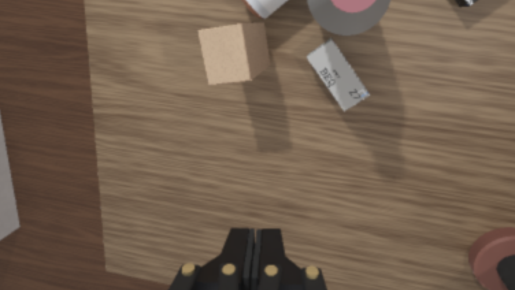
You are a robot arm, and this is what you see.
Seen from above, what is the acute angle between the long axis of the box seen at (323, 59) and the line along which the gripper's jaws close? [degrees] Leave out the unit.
53
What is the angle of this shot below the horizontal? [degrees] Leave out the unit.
65
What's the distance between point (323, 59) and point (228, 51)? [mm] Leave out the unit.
111
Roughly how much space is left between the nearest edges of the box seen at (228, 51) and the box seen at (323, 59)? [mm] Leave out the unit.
47
